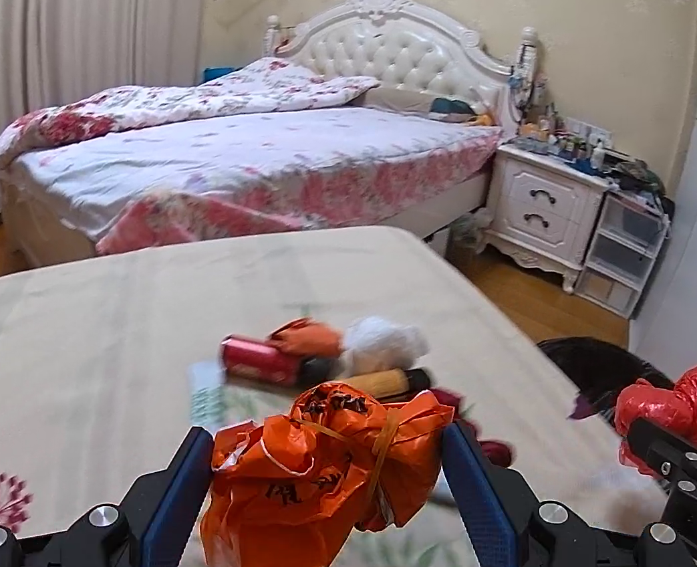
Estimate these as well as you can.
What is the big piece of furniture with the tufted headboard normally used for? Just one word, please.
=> Sleeping
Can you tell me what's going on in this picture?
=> Robot gripper jaws are around a crumpled orange plastic bag above a cloth-covered table with assorted small items, in a bedroom with a floral-covered bed and a white nightstand.
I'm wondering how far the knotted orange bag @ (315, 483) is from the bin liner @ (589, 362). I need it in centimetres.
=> About 46.3 centimeters apart.
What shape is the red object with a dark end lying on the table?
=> It is roughly cylindrical.
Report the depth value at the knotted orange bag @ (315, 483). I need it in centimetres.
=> Looks like 9.5 centimeters.
